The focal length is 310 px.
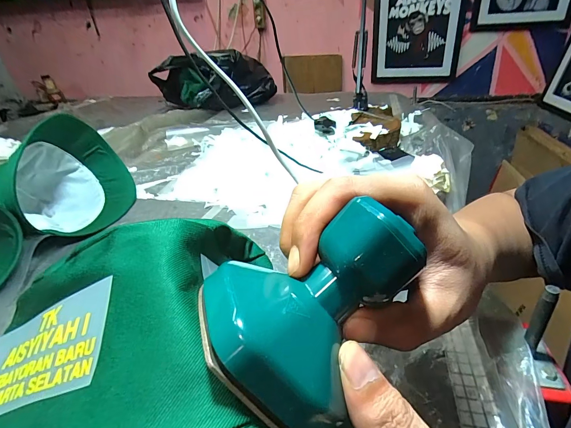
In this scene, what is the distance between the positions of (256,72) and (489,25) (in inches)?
44.14

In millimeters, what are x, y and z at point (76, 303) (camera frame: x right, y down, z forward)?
(-80, 34, 130)

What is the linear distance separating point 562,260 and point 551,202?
0.182 feet

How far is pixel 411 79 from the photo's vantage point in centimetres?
152.6

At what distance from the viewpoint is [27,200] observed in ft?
1.821

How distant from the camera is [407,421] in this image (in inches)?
4.27

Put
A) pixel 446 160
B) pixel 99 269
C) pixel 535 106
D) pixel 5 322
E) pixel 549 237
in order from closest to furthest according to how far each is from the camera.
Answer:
pixel 99 269 → pixel 549 237 → pixel 5 322 → pixel 446 160 → pixel 535 106

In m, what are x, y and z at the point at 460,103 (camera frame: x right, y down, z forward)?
(0.875, -0.552, 1.440)

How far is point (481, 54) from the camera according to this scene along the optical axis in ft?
4.549

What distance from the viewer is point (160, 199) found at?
608 millimetres

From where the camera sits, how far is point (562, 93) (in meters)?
1.224

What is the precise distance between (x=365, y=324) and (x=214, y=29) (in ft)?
6.392

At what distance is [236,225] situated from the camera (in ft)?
1.609

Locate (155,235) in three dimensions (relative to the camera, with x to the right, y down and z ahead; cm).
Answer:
(-5.3, 0.8, 13.5)

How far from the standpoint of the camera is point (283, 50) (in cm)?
165.4

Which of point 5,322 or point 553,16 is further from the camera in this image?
point 553,16

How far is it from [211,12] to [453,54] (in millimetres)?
1281

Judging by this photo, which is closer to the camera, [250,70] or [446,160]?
[446,160]

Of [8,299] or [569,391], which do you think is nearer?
[569,391]

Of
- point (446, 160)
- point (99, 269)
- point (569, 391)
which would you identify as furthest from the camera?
point (446, 160)

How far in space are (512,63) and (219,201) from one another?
1621mm

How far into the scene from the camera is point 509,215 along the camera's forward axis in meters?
0.301

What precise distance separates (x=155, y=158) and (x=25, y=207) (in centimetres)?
27.2
